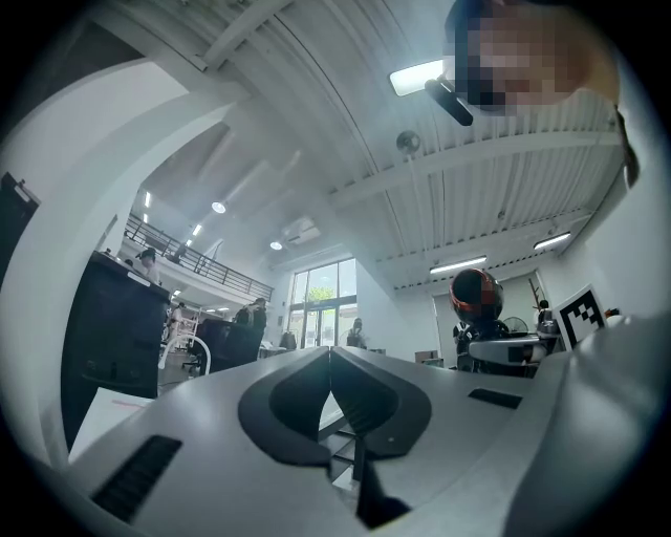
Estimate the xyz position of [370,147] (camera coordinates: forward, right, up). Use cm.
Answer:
(131.4, 36.3, 120.4)

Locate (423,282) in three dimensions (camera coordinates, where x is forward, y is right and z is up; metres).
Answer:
(4.275, 2.628, -0.417)

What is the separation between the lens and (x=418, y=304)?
4234mm

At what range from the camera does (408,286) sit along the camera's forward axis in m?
4.58

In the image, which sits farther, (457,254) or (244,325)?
(457,254)

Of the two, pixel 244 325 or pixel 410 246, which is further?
pixel 410 246

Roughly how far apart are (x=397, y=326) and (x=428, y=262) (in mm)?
2238

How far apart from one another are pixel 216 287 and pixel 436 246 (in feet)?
21.72

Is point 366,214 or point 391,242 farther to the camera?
point 391,242

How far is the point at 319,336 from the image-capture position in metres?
5.76

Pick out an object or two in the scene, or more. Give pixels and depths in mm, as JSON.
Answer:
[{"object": "dryer", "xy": [474, 295], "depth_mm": 170}]

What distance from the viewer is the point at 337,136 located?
1237 mm

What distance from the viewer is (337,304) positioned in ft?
19.09

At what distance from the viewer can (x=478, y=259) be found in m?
2.52

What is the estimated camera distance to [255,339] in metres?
1.18

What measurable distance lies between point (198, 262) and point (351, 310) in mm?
5740

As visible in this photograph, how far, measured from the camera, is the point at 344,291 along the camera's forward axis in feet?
19.19

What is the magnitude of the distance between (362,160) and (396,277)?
3151 millimetres
